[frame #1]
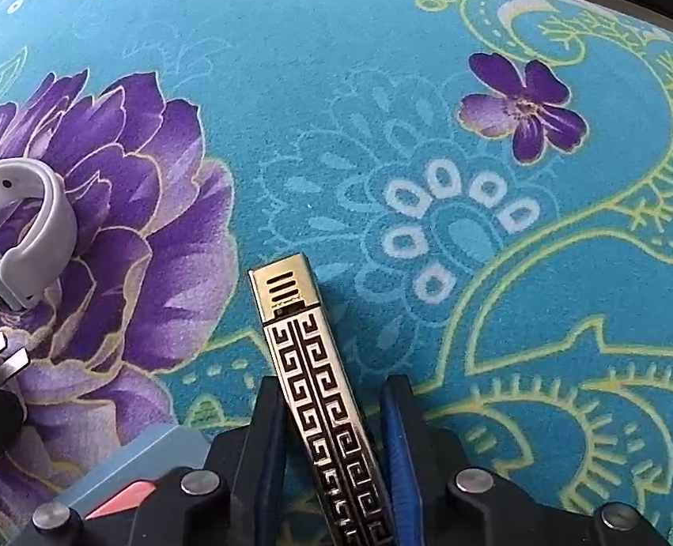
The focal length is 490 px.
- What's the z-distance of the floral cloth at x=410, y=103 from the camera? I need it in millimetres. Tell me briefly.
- 154 mm or so.
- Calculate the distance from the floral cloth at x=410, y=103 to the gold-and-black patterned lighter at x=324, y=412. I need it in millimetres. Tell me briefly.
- roughly 104 mm
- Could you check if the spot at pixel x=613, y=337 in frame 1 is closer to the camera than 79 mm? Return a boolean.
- False
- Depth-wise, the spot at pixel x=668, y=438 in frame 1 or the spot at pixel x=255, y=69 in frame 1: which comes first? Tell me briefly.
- The spot at pixel x=668, y=438 in frame 1 is closest.
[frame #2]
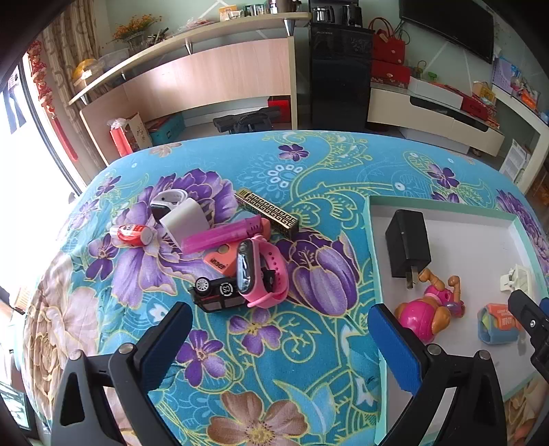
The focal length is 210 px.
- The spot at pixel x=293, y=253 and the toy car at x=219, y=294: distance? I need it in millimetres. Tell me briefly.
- Best guess: 83 mm.
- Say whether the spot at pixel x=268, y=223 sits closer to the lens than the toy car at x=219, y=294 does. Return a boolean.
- False
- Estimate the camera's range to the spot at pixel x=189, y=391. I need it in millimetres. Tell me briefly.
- Roughly 128 mm from the viewpoint.
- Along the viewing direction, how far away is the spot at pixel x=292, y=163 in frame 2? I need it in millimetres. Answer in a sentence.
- The camera is 275 mm from the spot at pixel x=292, y=163 in frame 2.
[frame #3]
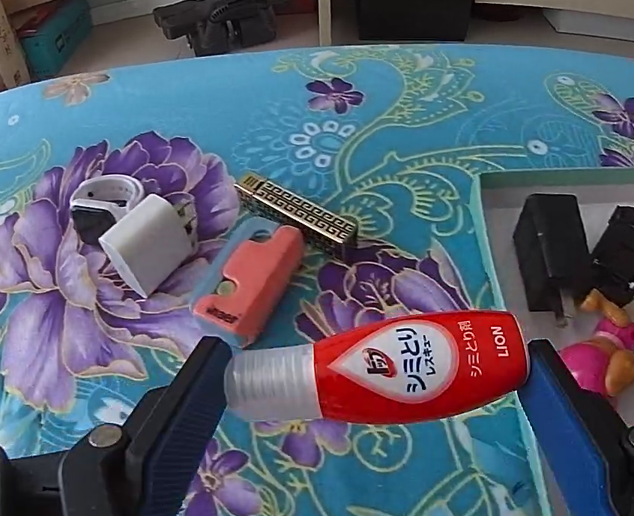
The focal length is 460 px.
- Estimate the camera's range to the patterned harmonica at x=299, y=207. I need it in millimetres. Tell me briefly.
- Maybe 260 mm.
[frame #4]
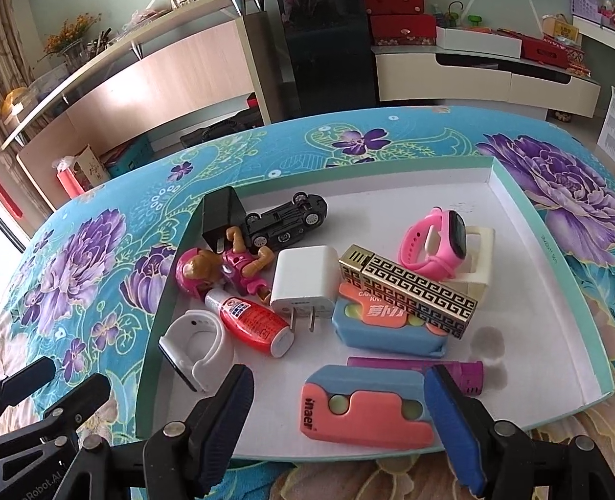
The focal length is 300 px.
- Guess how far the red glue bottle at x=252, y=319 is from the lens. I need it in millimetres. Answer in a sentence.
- The camera is 186 mm from the red glue bottle at x=252, y=319.
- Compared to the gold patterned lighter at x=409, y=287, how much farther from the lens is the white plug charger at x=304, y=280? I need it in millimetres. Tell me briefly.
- by 39 mm
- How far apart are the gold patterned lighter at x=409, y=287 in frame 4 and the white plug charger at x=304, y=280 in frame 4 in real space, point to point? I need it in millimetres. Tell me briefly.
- It's about 67 mm.
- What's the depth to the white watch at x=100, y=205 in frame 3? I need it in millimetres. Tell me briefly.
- About 259 mm.
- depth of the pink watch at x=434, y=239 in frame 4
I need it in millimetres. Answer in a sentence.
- The pink watch at x=434, y=239 in frame 4 sits about 177 mm away.
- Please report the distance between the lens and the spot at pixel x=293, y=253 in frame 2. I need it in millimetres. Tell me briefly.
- The depth is 204 mm.
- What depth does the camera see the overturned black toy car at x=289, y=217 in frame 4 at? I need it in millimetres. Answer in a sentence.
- The overturned black toy car at x=289, y=217 in frame 4 sits about 240 mm away.
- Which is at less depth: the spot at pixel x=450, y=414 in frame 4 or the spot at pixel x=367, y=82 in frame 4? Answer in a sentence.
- The spot at pixel x=450, y=414 in frame 4 is nearer the lens.
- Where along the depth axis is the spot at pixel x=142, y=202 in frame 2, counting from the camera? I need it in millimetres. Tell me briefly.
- 265 mm or so.
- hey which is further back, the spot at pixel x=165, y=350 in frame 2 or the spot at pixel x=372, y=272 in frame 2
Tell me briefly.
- The spot at pixel x=372, y=272 in frame 2.
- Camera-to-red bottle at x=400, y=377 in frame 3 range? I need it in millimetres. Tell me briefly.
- I'd say 103 mm.
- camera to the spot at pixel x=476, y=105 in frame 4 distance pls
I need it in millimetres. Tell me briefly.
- Roughly 1186 mm.
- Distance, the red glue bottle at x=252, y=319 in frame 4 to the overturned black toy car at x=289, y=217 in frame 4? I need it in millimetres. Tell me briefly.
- About 91 mm.
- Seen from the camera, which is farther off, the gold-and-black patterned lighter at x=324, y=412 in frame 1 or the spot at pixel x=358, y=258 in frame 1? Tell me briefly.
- The spot at pixel x=358, y=258 in frame 1 lies farther out.
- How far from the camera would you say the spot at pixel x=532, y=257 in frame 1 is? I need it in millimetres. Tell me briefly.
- Depth: 128 mm.
